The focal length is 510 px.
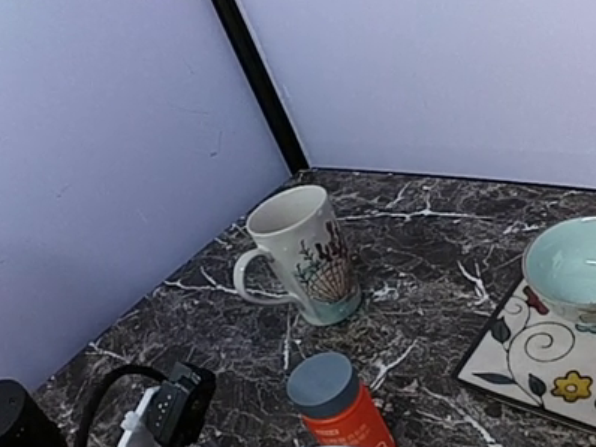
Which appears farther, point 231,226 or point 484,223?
point 231,226

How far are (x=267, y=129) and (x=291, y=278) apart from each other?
1.757ft

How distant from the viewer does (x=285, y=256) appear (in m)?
0.519

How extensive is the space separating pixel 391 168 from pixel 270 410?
1.653 ft

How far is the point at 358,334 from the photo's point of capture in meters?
0.540

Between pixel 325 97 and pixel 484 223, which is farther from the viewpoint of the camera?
pixel 325 97

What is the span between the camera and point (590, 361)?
0.370 meters

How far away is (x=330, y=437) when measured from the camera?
352 mm

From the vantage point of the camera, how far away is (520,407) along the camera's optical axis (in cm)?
36.0

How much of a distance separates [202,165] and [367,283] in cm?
44.4

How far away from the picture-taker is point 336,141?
3.065 ft

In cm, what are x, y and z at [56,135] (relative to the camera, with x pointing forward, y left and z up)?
(74.4, 38.3, 13.9)

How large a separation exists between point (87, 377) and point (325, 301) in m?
0.383

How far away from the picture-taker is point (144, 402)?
30.0 centimetres

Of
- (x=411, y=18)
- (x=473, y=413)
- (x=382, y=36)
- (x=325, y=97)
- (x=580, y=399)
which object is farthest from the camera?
(x=325, y=97)

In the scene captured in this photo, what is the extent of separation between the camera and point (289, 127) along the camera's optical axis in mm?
1006

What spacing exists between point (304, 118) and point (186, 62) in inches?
9.68

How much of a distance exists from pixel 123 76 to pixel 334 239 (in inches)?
19.79

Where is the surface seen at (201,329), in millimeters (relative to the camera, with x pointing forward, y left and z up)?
(670, 130, -141)

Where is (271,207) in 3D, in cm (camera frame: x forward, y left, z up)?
(57.7, 2.9, 1.8)

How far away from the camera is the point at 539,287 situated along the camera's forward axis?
15.64 inches

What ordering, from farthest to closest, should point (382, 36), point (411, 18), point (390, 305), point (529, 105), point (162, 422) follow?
point (382, 36)
point (411, 18)
point (529, 105)
point (390, 305)
point (162, 422)

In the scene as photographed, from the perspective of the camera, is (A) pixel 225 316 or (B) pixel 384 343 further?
(A) pixel 225 316
